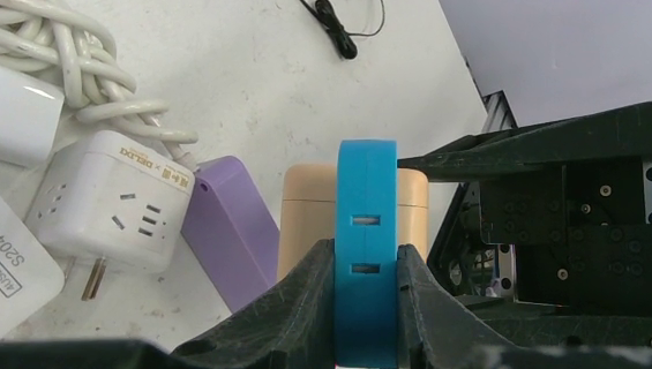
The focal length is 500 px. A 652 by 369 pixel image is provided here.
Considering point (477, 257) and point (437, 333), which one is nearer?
point (437, 333)

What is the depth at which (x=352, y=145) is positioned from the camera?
135mm

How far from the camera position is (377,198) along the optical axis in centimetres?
13.1

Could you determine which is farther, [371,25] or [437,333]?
[371,25]

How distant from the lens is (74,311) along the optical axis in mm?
282

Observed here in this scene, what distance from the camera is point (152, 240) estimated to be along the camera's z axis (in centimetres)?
26.0

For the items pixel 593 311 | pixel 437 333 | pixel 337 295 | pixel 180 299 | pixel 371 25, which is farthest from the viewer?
pixel 371 25

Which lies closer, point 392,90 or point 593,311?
point 593,311

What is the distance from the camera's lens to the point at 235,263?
322 millimetres

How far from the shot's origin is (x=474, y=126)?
736mm

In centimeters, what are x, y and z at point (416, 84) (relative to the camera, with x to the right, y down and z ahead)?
(11.4, -12.5, 61.8)

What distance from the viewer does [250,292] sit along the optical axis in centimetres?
33.0

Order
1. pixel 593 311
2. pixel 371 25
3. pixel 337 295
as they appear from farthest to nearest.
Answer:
pixel 371 25
pixel 593 311
pixel 337 295

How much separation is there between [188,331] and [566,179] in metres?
0.246

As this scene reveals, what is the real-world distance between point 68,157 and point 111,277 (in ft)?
0.249

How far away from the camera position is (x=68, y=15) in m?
0.255

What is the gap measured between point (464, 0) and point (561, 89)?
0.702 feet

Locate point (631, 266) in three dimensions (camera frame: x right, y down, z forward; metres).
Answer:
(0.137, 0.037, 0.207)

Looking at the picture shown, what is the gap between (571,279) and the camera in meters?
0.229

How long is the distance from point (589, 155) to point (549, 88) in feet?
2.130

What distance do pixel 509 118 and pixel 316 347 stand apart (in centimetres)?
85.3

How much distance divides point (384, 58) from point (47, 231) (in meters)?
0.415

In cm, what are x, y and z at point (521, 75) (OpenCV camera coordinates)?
(32.3, -18.1, 79.7)
